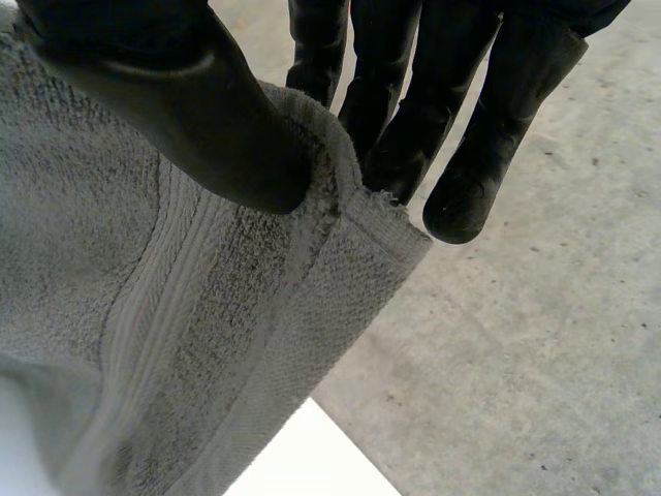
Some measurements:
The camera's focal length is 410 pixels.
**How much distance separates the camera from pixel (457, 368)?
A. 65.8 centimeters B. 36.8 centimeters**
A

**Give me the depth of pixel (576, 203).
A. 35.7 centimeters B. 59.9 centimeters**
B

**Which is nearer in depth, pixel (629, 78) or pixel (445, 448)?
A. pixel (445, 448) B. pixel (629, 78)**
B

**the depth at pixel (614, 316)?
A. 58.9 centimeters B. 27.0 centimeters**
A

**Camera distance of pixel (307, 458)?
A. 31.8 centimeters B. 59.2 centimeters**
B

**the camera and pixel (517, 222) more than 30 centimeters apart?
A. Yes B. No**
A

**Compute the norm of the vector from pixel (307, 458) to pixel (517, 222).
A. 98.6 centimeters B. 47.4 centimeters C. 68.4 centimeters**
B

